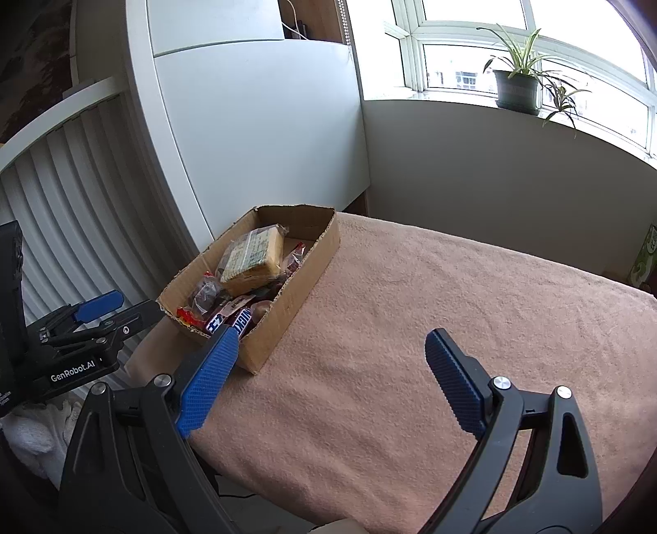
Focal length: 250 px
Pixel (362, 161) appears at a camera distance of 806 mm.
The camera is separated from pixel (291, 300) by 282 mm.
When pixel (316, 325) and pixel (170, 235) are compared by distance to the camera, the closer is pixel (316, 325).
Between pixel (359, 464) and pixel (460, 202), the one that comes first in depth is pixel (359, 464).
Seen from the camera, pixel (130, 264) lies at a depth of 392 mm.
